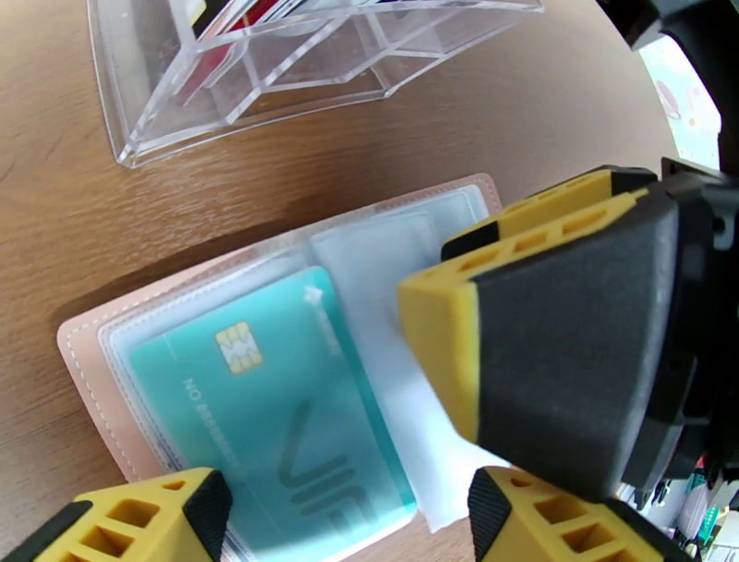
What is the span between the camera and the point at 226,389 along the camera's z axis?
3.61 inches

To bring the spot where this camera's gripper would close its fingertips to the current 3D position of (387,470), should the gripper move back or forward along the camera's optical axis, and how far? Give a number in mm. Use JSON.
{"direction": "forward", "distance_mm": 20}

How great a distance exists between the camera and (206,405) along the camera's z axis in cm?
9.0

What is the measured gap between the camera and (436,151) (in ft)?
0.438

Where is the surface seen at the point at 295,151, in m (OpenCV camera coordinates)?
(-0.017, -0.041, 0.110)

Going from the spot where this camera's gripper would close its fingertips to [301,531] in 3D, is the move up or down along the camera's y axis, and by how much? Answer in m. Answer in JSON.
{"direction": "down", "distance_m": 0.023}

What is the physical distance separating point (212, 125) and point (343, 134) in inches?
1.62

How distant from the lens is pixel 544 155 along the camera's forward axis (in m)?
0.165

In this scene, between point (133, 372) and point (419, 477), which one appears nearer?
point (133, 372)

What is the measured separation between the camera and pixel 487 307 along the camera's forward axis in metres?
0.060

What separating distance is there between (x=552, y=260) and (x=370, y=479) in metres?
0.087

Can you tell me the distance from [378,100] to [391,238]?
2.00 inches

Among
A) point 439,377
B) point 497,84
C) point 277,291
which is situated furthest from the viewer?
point 497,84

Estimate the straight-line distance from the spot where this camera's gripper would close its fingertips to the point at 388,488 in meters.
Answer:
0.026

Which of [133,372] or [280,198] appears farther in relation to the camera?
[280,198]

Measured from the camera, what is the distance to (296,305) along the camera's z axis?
100 millimetres

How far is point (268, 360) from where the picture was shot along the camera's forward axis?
9.6 centimetres

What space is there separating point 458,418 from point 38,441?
0.358ft

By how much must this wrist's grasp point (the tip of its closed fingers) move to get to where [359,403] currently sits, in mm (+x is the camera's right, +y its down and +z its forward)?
(0, -17, 17)

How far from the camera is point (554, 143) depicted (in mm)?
171

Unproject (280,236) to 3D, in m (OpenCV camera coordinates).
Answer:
(-0.020, -0.015, 0.107)

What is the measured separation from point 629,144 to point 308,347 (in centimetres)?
29.6

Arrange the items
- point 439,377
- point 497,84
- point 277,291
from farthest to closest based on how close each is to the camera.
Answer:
point 497,84 → point 277,291 → point 439,377

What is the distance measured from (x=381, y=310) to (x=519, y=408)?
0.056 metres

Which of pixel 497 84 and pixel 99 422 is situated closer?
pixel 99 422

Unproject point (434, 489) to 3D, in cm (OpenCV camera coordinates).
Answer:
(2.9, 6.8, 11.9)

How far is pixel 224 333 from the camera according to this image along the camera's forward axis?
92 millimetres
